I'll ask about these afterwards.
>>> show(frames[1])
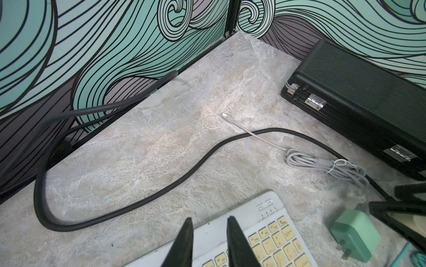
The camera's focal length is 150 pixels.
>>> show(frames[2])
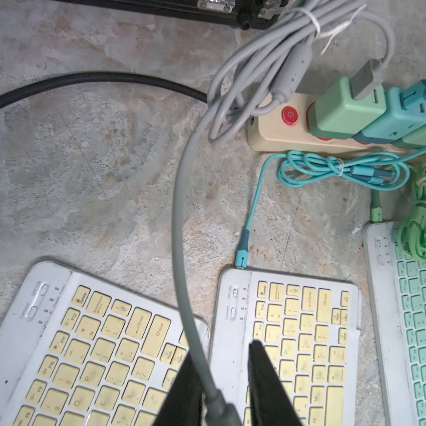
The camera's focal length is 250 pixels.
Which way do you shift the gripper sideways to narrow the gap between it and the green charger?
right
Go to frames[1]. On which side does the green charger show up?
right
